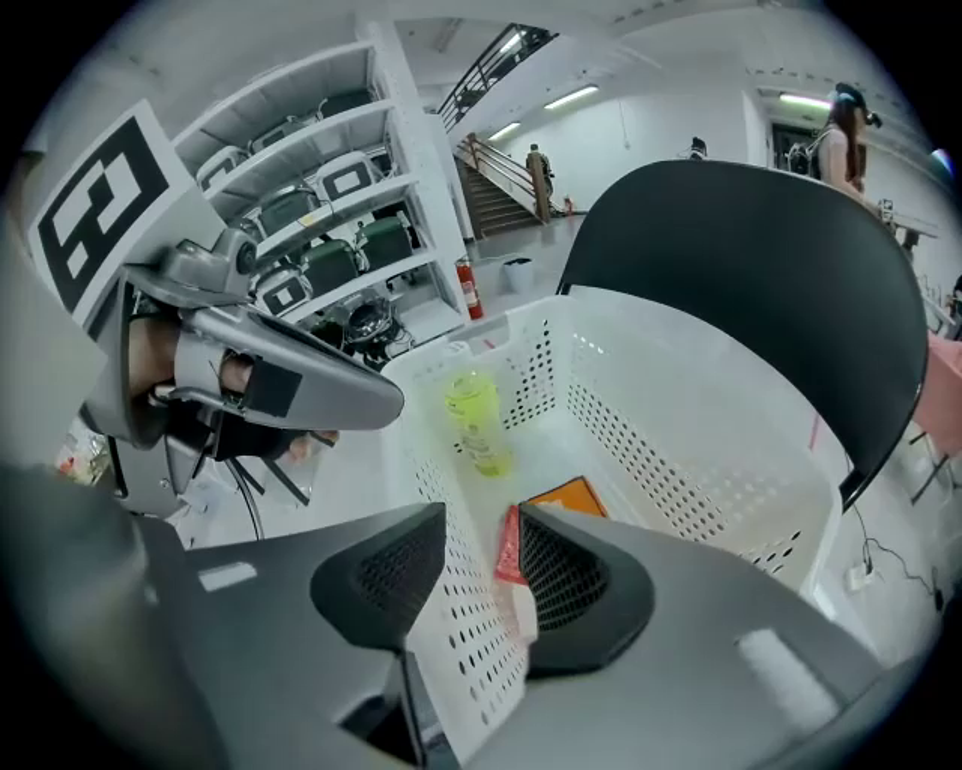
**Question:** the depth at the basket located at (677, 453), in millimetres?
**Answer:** 185

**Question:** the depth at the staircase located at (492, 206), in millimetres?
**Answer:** 3448

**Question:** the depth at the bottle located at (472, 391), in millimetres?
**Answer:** 230

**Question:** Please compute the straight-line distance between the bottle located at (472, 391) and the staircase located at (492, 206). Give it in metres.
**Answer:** 4.666

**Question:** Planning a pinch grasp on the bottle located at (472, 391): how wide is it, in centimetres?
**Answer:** 4.8

